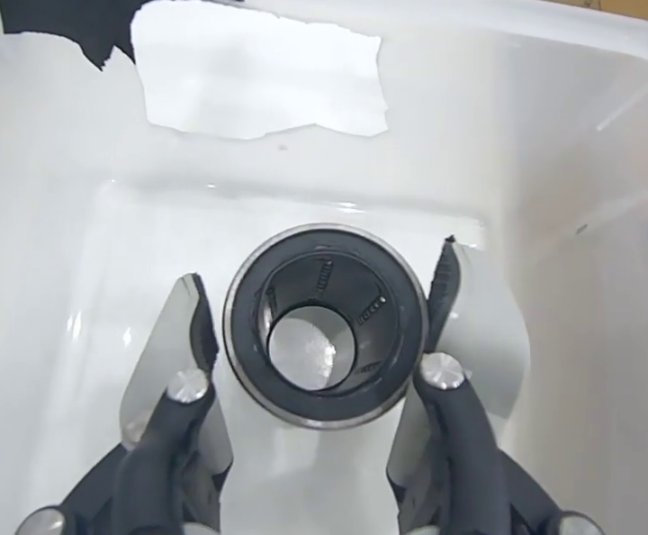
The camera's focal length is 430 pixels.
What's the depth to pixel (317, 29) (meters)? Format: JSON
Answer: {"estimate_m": 0.106}
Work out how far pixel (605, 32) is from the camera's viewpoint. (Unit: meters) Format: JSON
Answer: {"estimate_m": 0.099}
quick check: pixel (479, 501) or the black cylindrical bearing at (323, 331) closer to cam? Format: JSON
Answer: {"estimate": "pixel (479, 501)"}
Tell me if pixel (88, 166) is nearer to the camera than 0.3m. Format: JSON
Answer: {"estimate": true}
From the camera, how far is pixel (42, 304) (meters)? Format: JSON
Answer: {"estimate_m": 0.161}
